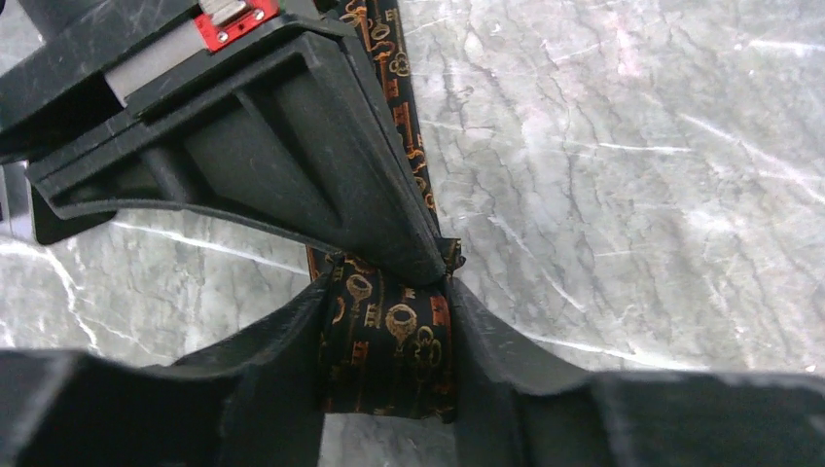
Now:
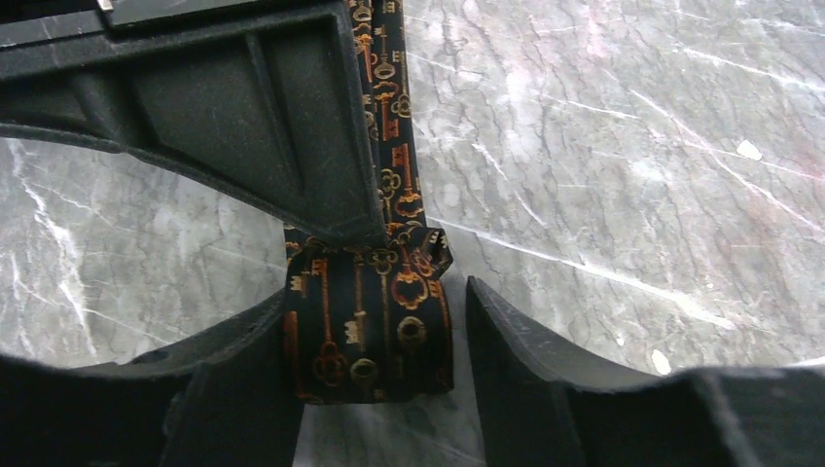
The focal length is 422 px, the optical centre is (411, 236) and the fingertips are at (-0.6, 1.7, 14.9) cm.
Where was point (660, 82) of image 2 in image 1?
[719, 95]
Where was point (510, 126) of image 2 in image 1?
[530, 189]
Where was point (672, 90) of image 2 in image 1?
[738, 104]
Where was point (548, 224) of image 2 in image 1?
[585, 306]
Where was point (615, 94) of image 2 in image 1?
[659, 124]
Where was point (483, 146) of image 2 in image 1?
[501, 218]
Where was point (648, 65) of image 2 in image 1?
[701, 75]
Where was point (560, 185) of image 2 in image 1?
[597, 254]
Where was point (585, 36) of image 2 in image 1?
[614, 53]
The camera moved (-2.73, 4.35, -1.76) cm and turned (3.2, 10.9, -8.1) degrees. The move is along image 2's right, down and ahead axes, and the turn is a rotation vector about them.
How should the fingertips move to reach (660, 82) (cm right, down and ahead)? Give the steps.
Same point in image 1: (719, 95)
Lens distortion: small
Corrected for the turn = (719, 95) rotated by (-3.2, -10.9, 8.1) degrees = (619, 168)
Parallax in y = 168 - 82 = 86 px
Pixels from centre = 168 - 236 = -68 px
Depth = (focal length × move down - pixels from centre × move ahead) / parallax = (422 × 4.35 - (-68) × (-1.76)) / 86 = (1835.7 - 119.68) / 86 = 1716.02 / 86 = 20.0 cm
Right of the camera ≈ 12.0 cm
Down from the camera ≈ -7.4 cm
From the fingertips = (right, down, depth) - fingertips = (12.0, -7.4, 20.0) - (-0.6, 1.7, 14.9) = (12.6, -9.1, 5.1) cm
If I closed now, would that point be between the fingertips? no
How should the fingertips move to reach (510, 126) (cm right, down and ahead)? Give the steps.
Same point in image 1: (530, 189)
Lens distortion: small
Corrected for the turn = (530, 189) rotated by (-3.2, -10.9, 8.1) degrees = (450, 225)
Parallax in y = 225 - 126 = 99 px
Pixels from centre = 225 - 236 = -11 px
Depth = (focal length × move down - pixels from centre × move ahead) / parallax = (422 × 4.35 - (-11) × (-1.76)) / 99 = (1835.7 - 19.36) / 99 = 1816.34 / 99 = 18.3 cm
Right of the camera = (x - centre x) × depth / focal length = (510 - 411) × 18.3 / 422 = 4.3 cm
Down from the camera = (y - centre y) × depth / focal length = (126 - 236) × 18.3 / 422 = -4.8 cm
From the fingertips = (right, down, depth) - fingertips = (4.3, -4.8, 18.3) - (-0.6, 1.7, 14.9) = (4.9, -6.5, 3.4) cm
If I closed now, would that point be between the fingertips? no
